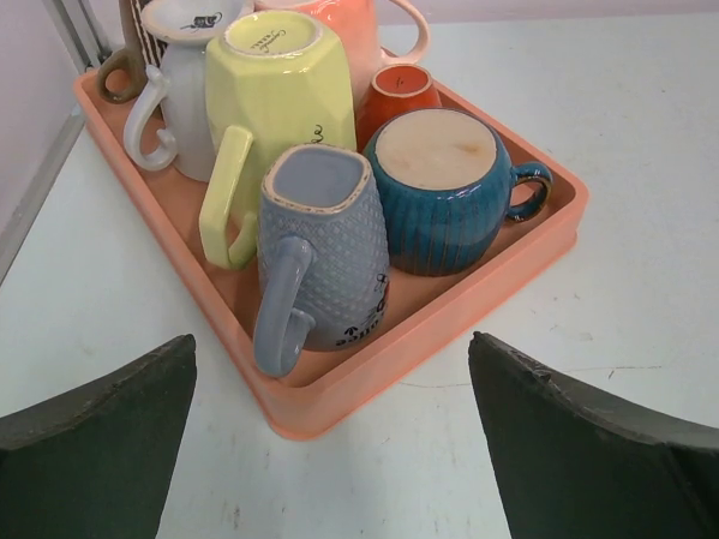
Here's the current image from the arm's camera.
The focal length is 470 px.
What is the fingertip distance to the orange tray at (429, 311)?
approx 9.7 centimetres

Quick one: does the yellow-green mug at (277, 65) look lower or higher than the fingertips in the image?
higher

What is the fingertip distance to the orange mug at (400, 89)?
approx 20.3 centimetres

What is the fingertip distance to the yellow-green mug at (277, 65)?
approx 13.7 centimetres

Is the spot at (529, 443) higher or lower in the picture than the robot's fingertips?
lower

